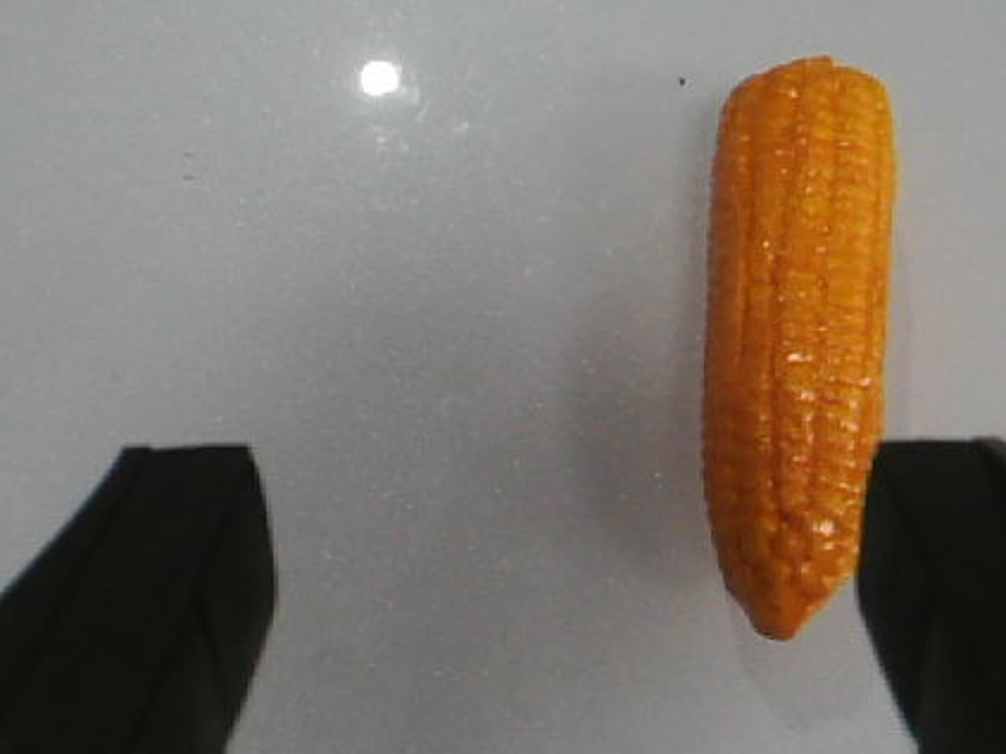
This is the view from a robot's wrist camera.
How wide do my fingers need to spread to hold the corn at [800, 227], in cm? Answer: 3.8
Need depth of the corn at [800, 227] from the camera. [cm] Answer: 26.7
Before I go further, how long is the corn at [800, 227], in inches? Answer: 5.2
